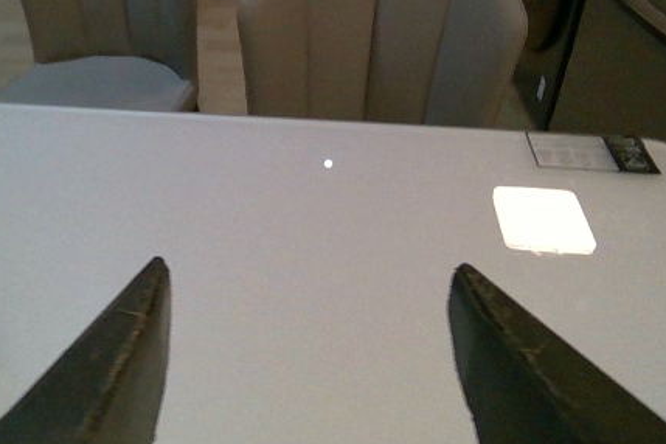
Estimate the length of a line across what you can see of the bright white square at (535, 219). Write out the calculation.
Physical size ≈ 9.2 cm
Edges: (497, 217), (587, 223)
Size in pixels = sqrt((587 - 497)^2 + (223 - 217)^2) = 90 px
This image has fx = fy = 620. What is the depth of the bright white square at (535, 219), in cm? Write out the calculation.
Depth = focal length * physical size / size in pixels = 620 * 9.2 / 90 = 63.4 cm
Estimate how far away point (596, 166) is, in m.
0.723
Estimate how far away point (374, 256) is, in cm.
60.8
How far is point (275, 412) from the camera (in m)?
0.454
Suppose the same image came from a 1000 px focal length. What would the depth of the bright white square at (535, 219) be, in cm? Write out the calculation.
Depth = focal length * physical size / size in pixels = 1000 * 9.2 / 90 = 102.2 cm
